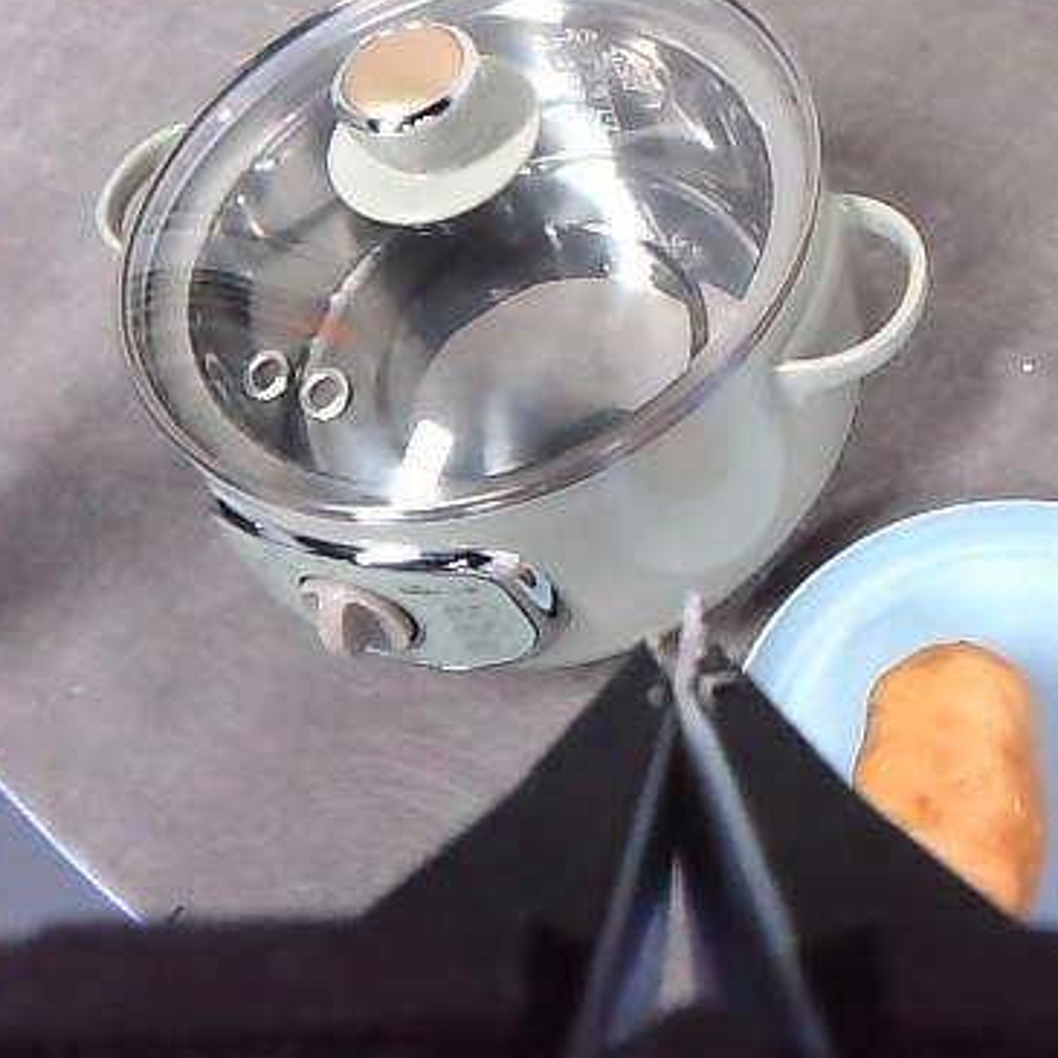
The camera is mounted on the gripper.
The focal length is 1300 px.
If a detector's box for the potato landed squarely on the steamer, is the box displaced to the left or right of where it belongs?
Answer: Left
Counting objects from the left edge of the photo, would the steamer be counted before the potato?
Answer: Yes
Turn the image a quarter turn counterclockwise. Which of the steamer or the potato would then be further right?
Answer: The potato
